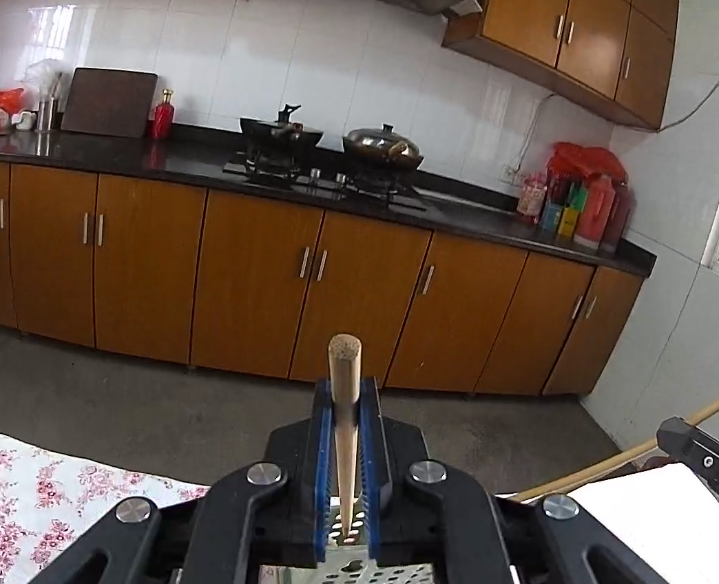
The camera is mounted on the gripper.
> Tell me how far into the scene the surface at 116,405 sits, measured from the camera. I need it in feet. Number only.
4
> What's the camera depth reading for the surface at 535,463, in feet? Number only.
5
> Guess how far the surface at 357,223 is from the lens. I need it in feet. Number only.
4
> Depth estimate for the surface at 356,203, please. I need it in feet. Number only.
4
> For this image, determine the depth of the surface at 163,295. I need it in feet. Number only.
4
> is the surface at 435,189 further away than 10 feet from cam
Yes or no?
no
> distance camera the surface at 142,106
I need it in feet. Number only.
5
